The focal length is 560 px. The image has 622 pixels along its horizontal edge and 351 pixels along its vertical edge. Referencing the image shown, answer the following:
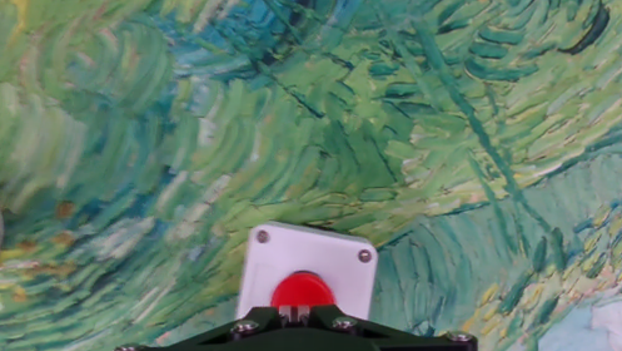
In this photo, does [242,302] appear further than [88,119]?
No

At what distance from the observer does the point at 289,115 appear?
0.38 m

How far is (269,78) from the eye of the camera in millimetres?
385

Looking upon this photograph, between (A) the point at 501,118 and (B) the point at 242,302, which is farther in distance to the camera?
(A) the point at 501,118

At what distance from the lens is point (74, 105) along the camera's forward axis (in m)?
0.39

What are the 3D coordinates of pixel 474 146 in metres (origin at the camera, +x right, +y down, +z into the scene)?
(0.109, -0.019, 0.377)

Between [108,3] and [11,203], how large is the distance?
156 millimetres

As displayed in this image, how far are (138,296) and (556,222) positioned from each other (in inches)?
11.21

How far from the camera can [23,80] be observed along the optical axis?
1.293ft

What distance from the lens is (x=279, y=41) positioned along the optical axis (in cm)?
38.4

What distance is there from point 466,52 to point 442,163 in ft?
0.25

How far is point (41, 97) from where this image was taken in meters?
0.39

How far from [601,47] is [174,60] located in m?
0.28

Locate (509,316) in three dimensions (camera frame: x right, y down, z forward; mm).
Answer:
(131, 92, 376)

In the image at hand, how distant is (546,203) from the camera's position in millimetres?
375

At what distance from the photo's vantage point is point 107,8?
1.283ft

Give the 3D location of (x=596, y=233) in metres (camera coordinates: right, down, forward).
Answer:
(0.185, 0.038, 0.373)

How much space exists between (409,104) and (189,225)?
6.72 inches

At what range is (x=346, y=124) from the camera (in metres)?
0.38

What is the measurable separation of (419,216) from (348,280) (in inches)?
3.49
